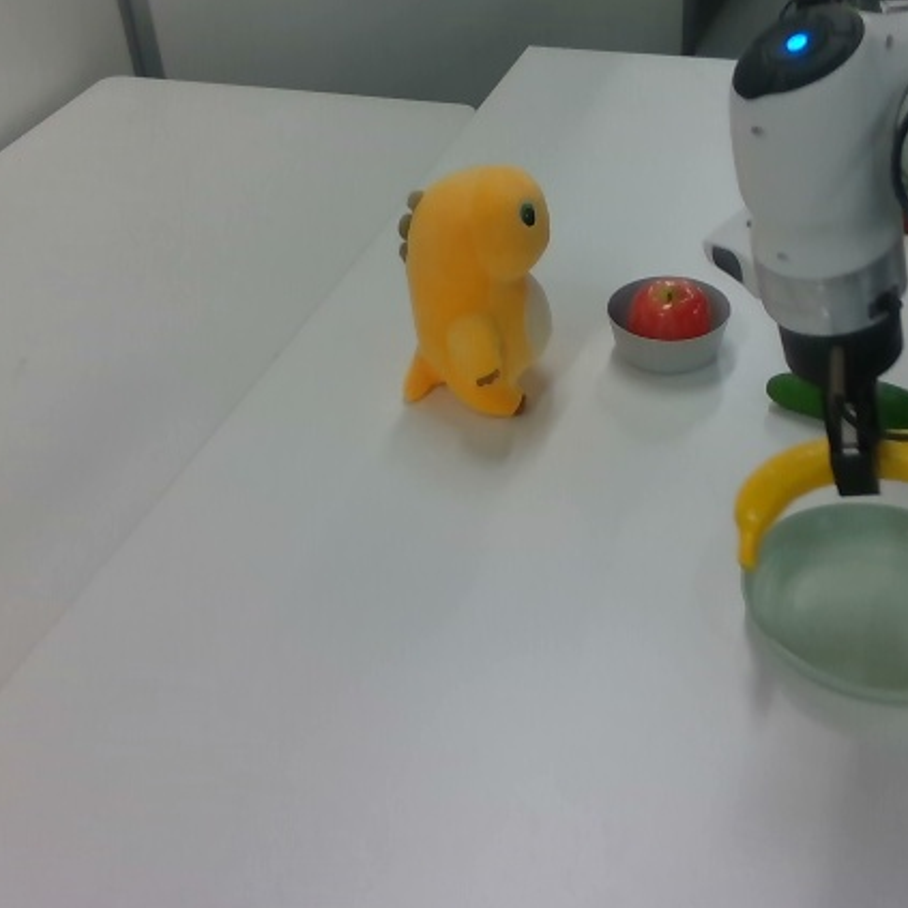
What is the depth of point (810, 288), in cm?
76.5
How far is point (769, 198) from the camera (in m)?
0.730
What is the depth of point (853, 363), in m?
0.812
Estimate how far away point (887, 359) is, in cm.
82.0
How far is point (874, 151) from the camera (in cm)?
70.7
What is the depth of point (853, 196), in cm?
71.6
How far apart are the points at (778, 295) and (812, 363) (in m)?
0.062
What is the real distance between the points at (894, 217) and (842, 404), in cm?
13.5
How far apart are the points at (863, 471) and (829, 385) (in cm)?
6.7
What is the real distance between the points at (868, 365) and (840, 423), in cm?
4.6
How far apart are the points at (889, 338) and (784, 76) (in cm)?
20.5
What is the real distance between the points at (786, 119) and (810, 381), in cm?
20.7
